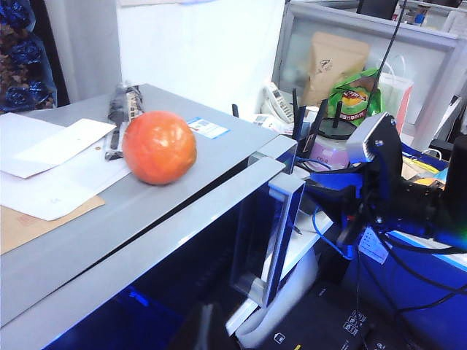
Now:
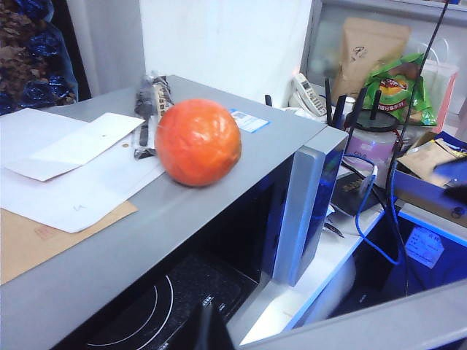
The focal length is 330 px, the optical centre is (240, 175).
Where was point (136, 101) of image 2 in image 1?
[110, 108]
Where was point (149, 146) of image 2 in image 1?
[118, 149]
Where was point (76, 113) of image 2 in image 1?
[55, 118]
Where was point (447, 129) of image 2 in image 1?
[404, 138]
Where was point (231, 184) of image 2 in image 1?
[188, 183]
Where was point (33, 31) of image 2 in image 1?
[16, 40]
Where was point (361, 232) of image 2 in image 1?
[318, 229]
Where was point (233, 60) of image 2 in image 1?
[206, 69]
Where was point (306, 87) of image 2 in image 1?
[276, 96]
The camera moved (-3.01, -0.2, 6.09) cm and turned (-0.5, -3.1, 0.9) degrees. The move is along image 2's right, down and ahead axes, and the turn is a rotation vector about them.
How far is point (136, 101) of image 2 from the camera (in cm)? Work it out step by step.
Match in image 1: (110, 108)
Lens distortion: small
With the camera's turn undone = (110, 108) rotated by (0.5, 3.1, -0.9) degrees = (129, 108)
Shift in x = 129 − 136 = -7 px, too small to triangulate
Estimated depth ≈ 44.1 cm
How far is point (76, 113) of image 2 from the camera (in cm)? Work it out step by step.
Match in image 1: (55, 118)
Lens distortion: small
With the camera's turn undone = (55, 118) rotated by (0.5, 3.1, -0.9) degrees = (77, 119)
Shift in y = 119 − 113 = 6 px, too small to triangulate
Estimated depth ≈ 41.7 cm
